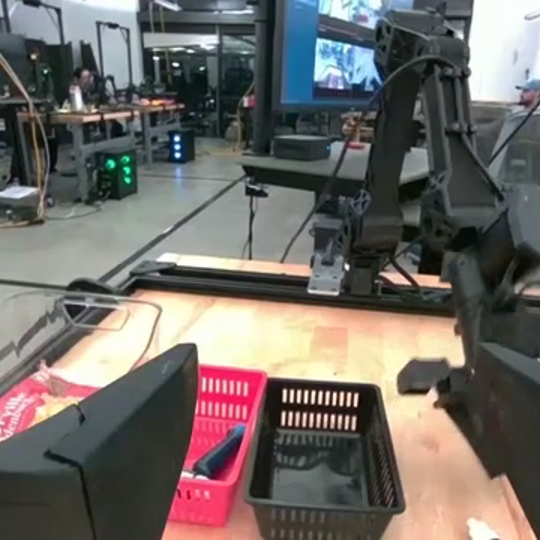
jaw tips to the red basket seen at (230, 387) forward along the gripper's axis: 320 mm
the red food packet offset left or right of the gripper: Left 245 mm
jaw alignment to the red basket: Left 70 mm, down 215 mm
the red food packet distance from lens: 458 mm
